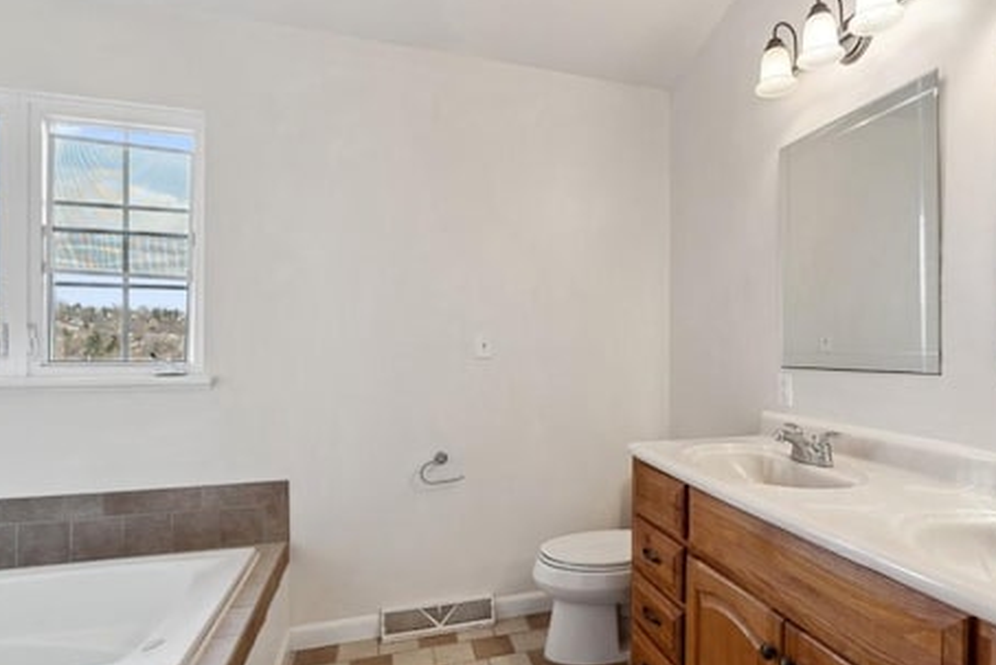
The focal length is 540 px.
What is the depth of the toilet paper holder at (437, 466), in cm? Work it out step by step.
Edges: (417, 478), (449, 455)
True size ≈ 16.9 cm
Size in the image = √((449 - 417)² + (478 - 455)²) = 39 px
Depth = focal length · true size / size in the image = 540 · 16.9 / 39 = 234.0 cm
